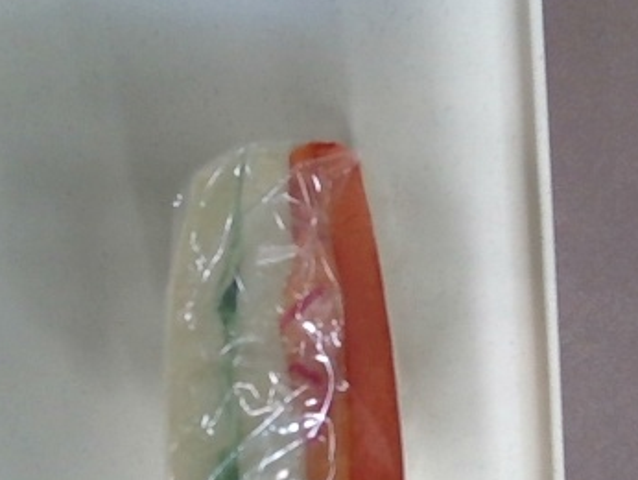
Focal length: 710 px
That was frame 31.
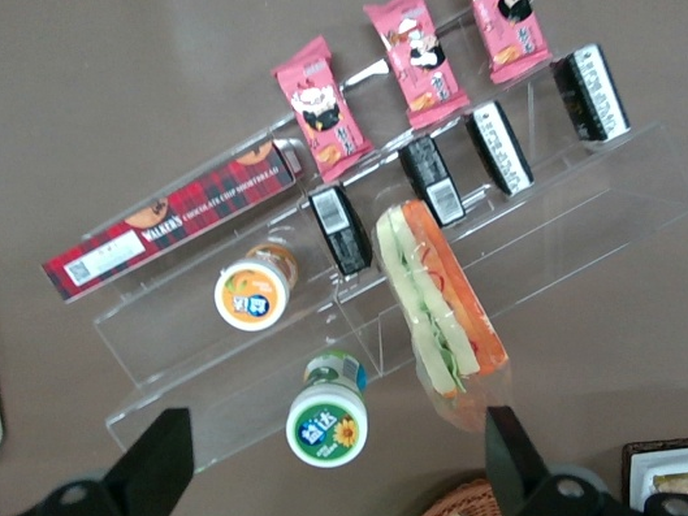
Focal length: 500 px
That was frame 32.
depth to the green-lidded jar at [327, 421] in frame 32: 13.5 inches
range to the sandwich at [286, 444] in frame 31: 5.0 inches
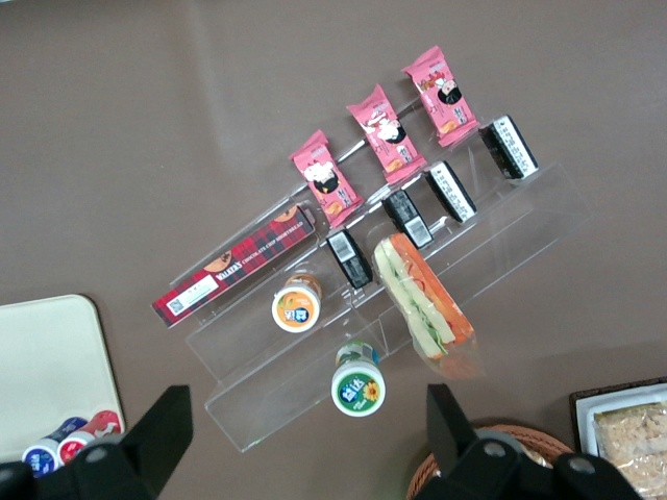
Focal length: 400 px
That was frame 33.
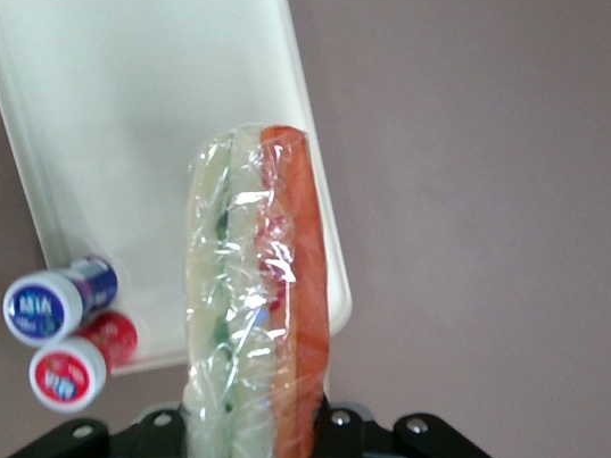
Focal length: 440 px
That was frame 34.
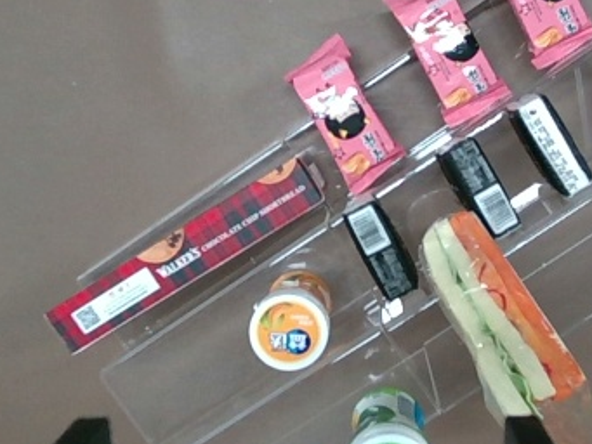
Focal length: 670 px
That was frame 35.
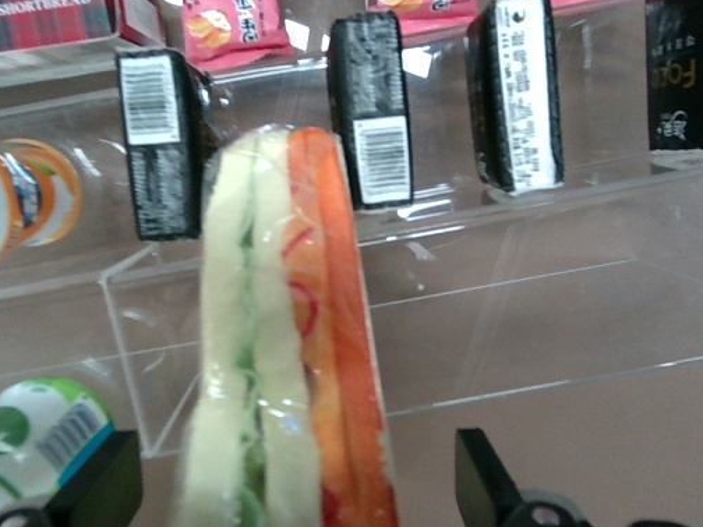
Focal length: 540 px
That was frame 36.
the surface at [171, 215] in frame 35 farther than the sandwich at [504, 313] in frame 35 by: 9.1 inches
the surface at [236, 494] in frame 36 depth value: 5.1 inches
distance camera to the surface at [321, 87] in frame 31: 7.9 inches
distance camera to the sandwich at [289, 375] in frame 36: 5.7 inches
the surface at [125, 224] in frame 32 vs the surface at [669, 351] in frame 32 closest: the surface at [125, 224] in frame 32
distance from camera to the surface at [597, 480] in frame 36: 15.4 inches
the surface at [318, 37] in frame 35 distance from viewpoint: 23.8 inches
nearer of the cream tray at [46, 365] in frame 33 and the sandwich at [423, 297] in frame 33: the sandwich
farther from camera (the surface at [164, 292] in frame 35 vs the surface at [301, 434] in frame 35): the surface at [301, 434] in frame 35
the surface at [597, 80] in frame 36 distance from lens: 13.4 inches
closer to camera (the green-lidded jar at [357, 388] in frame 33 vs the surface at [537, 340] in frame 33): the green-lidded jar at [357, 388] in frame 33
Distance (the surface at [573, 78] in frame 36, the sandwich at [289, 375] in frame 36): 11.4 inches
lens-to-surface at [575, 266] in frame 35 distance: 23.7 inches
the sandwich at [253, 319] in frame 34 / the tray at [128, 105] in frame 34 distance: 12.9 inches
